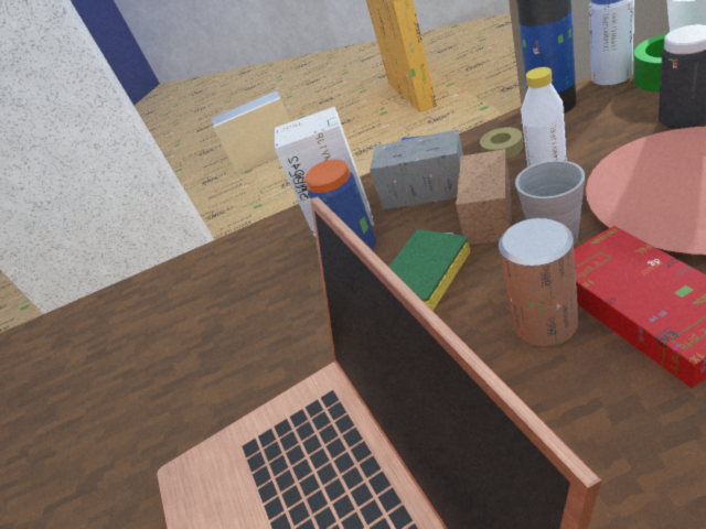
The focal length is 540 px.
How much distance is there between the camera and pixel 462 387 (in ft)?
1.067

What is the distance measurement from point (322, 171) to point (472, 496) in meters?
0.451

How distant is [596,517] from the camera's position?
424 millimetres

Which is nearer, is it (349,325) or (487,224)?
(349,325)

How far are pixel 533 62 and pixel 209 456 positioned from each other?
28.47 inches

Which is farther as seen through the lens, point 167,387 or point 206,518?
point 167,387

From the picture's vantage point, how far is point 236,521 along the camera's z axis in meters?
0.502

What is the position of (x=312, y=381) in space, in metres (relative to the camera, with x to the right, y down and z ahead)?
(-0.045, 0.131, 0.601)

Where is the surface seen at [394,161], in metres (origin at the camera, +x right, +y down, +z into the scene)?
(0.060, -0.149, 0.778)

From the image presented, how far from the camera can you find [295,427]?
0.561m

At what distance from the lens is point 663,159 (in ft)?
2.327

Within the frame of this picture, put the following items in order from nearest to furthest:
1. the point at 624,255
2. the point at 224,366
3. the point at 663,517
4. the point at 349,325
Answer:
the point at 663,517 → the point at 349,325 → the point at 624,255 → the point at 224,366

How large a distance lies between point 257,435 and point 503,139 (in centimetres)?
58.9

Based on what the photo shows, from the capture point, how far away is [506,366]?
553 millimetres

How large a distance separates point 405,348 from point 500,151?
16.80 inches

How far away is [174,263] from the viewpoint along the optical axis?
2.949 ft

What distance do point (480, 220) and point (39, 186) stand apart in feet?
4.814

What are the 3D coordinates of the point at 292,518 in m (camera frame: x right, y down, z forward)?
(-0.054, 0.229, 0.487)

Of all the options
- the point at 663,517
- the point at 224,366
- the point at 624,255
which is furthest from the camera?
the point at 224,366

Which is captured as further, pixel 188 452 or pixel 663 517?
pixel 188 452

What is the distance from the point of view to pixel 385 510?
466 millimetres

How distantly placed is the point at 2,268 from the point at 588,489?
194.0cm

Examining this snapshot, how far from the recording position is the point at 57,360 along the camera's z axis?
796mm
